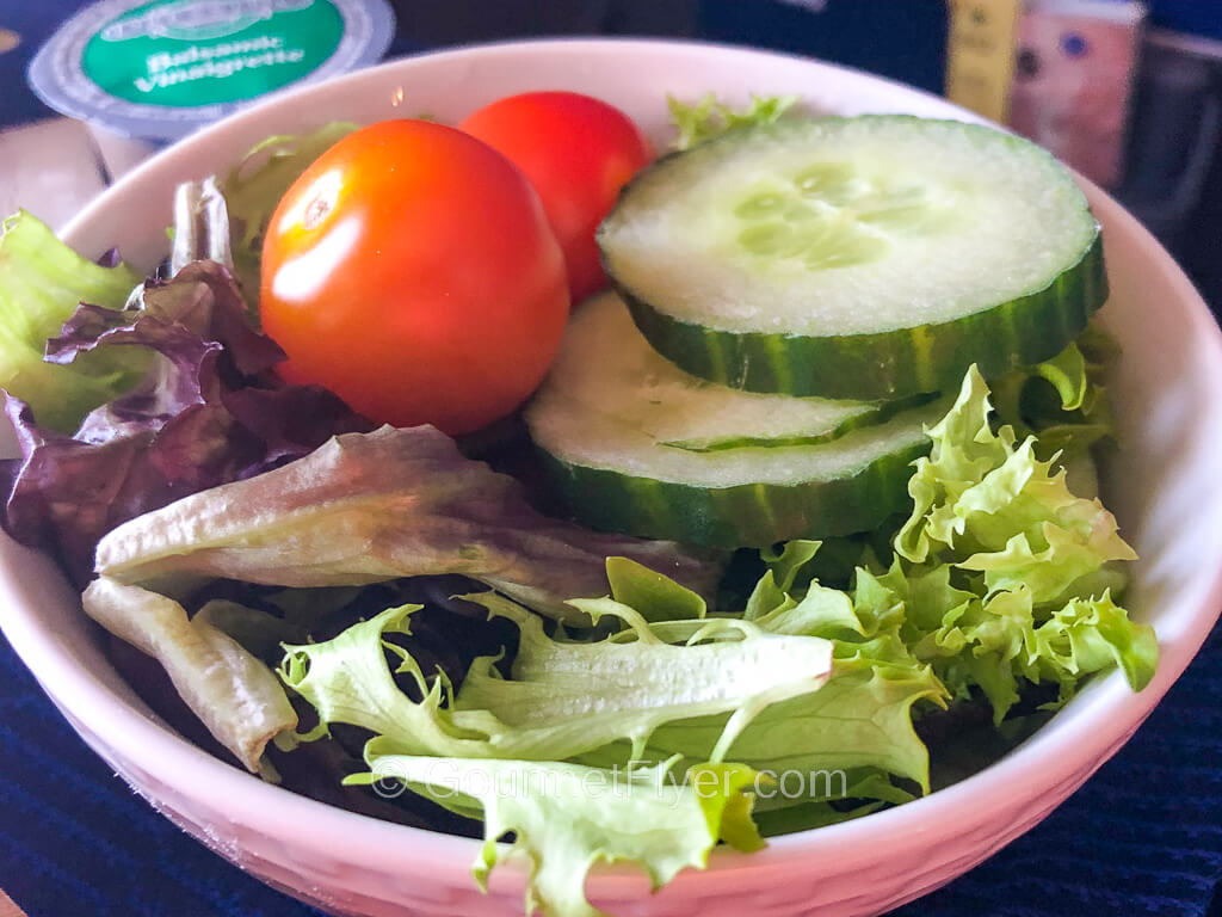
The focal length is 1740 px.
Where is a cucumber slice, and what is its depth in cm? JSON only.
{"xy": [856, 254], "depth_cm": 16.4}
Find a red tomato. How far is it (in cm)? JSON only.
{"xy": [415, 277], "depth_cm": 15.7}
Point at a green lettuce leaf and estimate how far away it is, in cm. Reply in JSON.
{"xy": [555, 685], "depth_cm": 13.8}
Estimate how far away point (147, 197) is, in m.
0.188
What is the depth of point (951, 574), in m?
0.147
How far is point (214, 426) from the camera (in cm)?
15.2
